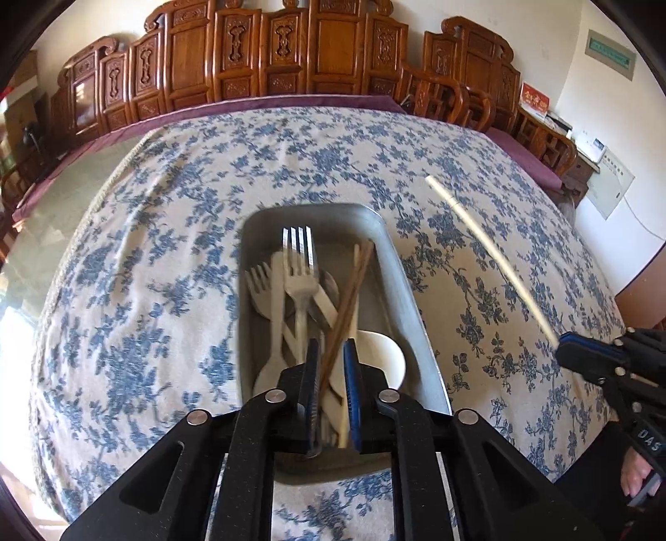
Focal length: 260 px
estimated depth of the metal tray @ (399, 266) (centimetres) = 18.9
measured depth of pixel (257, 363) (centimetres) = 18.2
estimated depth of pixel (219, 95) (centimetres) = 88.7
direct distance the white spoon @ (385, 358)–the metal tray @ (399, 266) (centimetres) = 6.9
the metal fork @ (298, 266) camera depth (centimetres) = 20.9
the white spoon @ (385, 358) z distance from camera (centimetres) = 17.6
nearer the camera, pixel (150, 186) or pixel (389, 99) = pixel (150, 186)
